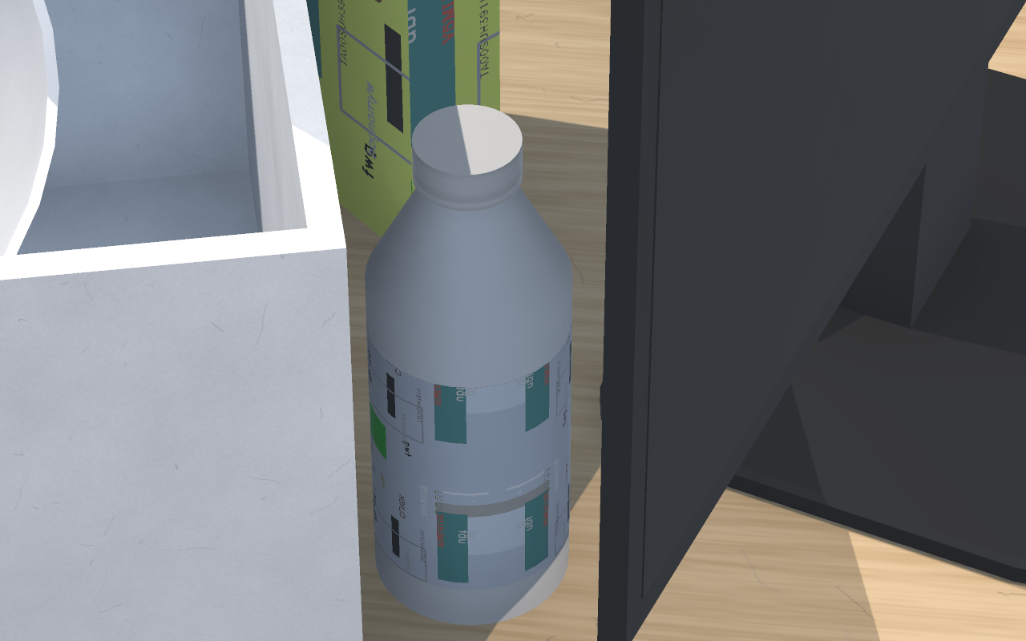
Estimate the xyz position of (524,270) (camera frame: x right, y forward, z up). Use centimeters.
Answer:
(0.3, 101.0, 1.4)

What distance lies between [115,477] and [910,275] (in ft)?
1.078

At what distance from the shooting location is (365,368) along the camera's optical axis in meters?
1.167

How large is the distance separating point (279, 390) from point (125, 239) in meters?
0.315

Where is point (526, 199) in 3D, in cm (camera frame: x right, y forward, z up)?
(0.4, 101.5, 3.3)

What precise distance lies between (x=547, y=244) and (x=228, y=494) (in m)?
0.140

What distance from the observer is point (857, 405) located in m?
1.139

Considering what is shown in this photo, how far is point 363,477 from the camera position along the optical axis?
1.130m

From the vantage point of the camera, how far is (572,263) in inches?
47.40

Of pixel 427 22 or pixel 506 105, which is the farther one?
pixel 506 105

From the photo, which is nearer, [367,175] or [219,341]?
[219,341]

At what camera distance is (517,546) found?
106.7 centimetres

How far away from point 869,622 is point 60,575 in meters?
0.267

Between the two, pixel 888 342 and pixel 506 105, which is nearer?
pixel 888 342

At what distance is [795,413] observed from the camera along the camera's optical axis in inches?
44.77

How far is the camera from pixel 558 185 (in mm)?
1233

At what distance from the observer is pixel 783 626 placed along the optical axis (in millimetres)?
1085
